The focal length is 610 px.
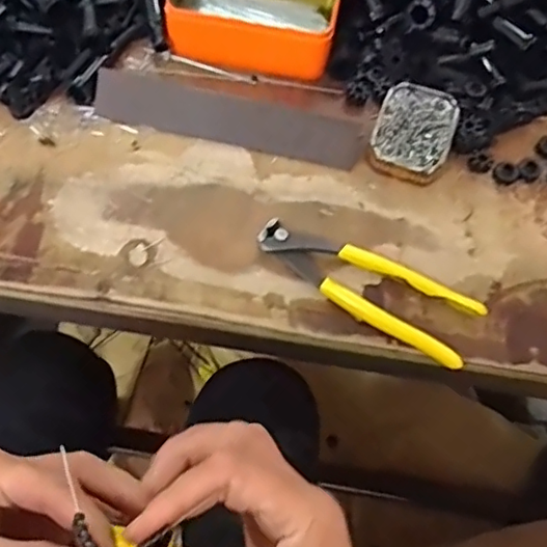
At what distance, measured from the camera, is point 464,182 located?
19.76 inches

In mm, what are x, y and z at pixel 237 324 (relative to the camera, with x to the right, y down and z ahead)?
(-26, 36, 433)

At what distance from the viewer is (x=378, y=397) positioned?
3.610ft

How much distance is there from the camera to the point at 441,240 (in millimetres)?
476

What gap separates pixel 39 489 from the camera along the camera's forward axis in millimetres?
267

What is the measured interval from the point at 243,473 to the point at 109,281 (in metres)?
0.23

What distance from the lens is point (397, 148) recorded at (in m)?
0.49

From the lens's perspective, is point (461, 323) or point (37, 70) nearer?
point (461, 323)

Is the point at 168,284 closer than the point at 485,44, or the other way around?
the point at 168,284

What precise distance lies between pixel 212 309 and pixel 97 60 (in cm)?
24.7

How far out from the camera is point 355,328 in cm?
43.6

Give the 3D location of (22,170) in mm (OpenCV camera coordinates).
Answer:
(-197, -81, 476)

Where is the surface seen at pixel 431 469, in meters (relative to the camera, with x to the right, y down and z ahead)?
(0.268, 0.334, 1.052)

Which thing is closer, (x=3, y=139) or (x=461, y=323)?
(x=461, y=323)

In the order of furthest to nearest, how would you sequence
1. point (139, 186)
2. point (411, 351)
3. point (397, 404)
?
point (397, 404)
point (139, 186)
point (411, 351)

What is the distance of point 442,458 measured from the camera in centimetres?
104.6

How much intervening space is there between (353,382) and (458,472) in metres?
0.23

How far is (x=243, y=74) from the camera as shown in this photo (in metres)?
0.54

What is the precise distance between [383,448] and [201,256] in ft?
2.48

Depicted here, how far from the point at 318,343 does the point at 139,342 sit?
2.551ft

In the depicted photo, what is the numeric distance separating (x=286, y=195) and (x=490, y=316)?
6.97 inches

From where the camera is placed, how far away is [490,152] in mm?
503

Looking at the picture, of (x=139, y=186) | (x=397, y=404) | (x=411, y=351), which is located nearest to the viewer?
(x=411, y=351)
